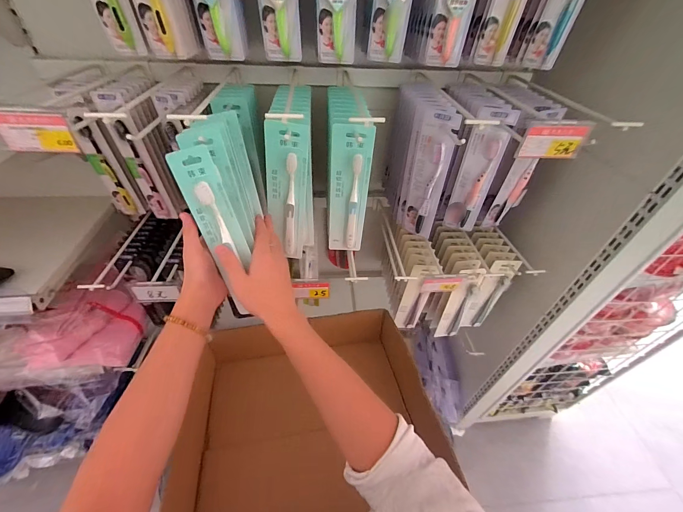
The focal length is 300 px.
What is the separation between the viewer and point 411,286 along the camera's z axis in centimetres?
64.1

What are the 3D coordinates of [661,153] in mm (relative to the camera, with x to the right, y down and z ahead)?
(444, -142, 414)

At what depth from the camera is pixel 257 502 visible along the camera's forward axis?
1.660 ft

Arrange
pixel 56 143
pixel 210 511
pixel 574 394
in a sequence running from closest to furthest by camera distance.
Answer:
1. pixel 56 143
2. pixel 210 511
3. pixel 574 394

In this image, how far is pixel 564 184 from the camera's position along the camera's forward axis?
0.600 m

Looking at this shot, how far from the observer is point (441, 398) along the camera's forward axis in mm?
987

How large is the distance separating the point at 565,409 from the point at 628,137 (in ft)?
3.339

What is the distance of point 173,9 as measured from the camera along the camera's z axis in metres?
0.368

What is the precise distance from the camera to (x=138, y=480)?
290mm

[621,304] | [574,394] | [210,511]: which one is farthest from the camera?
[574,394]

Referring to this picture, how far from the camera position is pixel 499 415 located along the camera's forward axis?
1.035m

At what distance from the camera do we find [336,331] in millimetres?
693

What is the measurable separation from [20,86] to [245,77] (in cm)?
39.2

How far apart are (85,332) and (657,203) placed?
1.027 metres

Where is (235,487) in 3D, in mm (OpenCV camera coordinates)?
(-185, 401, 517)

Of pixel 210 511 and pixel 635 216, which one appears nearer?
pixel 635 216

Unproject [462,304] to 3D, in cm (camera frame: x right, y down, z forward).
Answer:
(27.1, 10.9, 66.8)

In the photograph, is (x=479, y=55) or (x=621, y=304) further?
(x=621, y=304)

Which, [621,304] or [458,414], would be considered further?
[458,414]

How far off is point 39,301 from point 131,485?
1.342ft

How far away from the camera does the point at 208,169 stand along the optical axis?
353mm

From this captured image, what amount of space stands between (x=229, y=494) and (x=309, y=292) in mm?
368

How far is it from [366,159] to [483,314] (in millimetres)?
516
